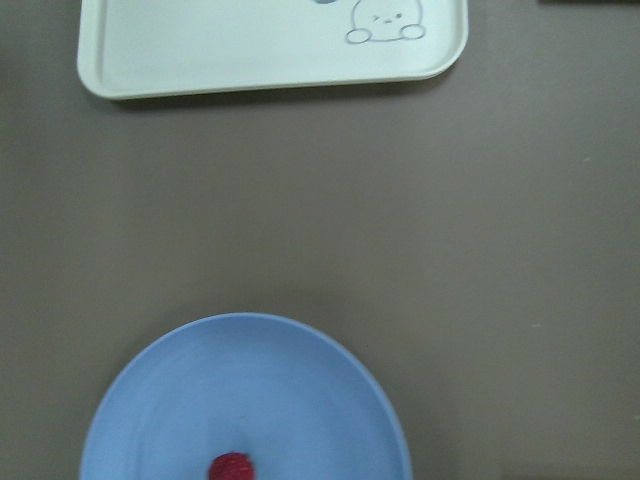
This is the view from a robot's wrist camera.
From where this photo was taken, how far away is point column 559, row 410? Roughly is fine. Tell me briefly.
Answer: Roughly 31 centimeters.
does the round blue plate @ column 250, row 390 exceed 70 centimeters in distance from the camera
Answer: nope
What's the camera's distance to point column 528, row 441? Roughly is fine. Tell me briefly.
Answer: 31 centimeters.
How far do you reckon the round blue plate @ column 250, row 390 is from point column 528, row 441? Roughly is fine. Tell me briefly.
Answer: ~19 centimeters
